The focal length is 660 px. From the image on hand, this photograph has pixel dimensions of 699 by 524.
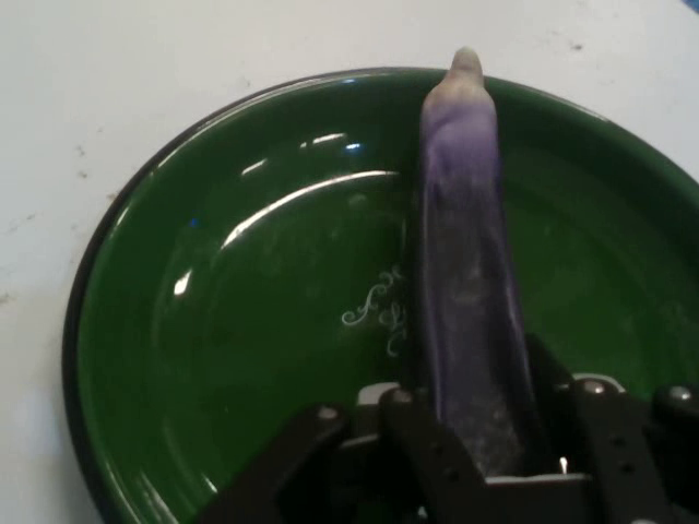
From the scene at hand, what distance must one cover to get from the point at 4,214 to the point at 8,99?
0.068 metres

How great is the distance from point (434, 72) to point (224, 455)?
165 mm

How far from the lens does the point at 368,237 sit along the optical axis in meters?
0.255

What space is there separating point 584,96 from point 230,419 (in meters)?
0.231

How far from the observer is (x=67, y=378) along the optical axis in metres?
0.183

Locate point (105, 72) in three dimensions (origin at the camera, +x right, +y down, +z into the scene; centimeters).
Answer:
(-11.3, -8.7, 30.8)

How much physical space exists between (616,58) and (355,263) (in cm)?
19.7

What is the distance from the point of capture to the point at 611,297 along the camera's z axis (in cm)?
24.6

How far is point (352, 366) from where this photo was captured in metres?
0.223

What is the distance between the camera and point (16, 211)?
0.840 feet

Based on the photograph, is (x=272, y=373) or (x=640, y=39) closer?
(x=272, y=373)

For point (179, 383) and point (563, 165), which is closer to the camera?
point (179, 383)

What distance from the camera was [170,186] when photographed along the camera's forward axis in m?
0.231

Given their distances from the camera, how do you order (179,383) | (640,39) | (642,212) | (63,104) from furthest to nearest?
(640,39)
(63,104)
(642,212)
(179,383)

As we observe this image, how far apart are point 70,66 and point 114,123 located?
46mm

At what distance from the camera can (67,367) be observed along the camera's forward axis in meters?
0.185

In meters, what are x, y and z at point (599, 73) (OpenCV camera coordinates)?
(0.125, -0.095, 0.335)

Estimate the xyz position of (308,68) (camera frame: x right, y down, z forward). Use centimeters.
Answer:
(-2.0, -9.4, 32.2)

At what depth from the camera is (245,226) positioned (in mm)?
248

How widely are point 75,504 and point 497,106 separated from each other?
0.209 m

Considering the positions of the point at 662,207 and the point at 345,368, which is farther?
the point at 662,207

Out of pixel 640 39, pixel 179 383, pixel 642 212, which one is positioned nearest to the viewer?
pixel 179 383

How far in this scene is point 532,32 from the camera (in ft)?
1.158
